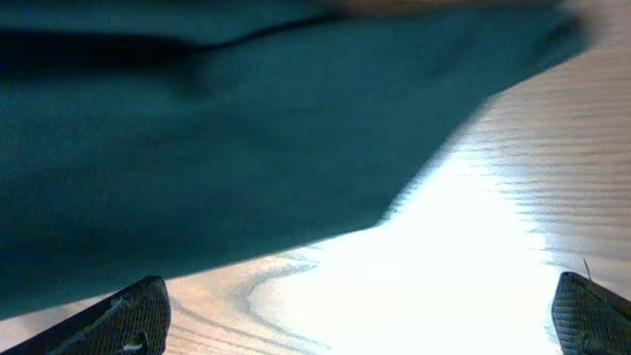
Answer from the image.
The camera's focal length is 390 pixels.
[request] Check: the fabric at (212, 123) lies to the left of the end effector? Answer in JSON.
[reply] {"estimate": true}
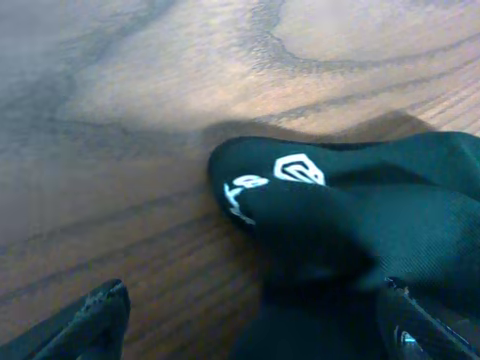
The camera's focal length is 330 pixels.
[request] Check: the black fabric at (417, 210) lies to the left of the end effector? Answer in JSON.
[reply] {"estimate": false}
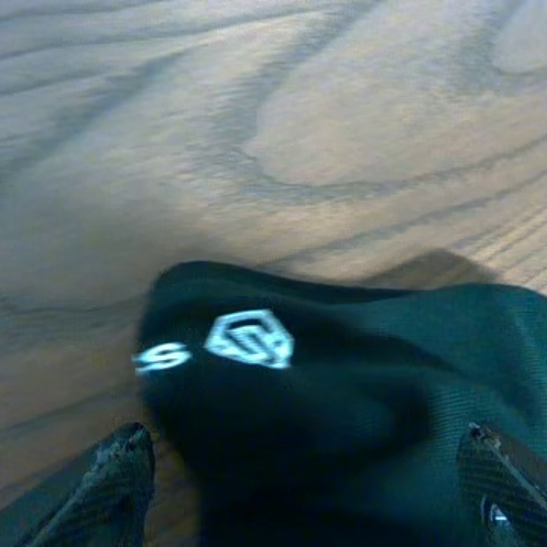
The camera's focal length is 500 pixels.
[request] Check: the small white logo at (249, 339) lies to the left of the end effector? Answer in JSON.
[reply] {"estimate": true}
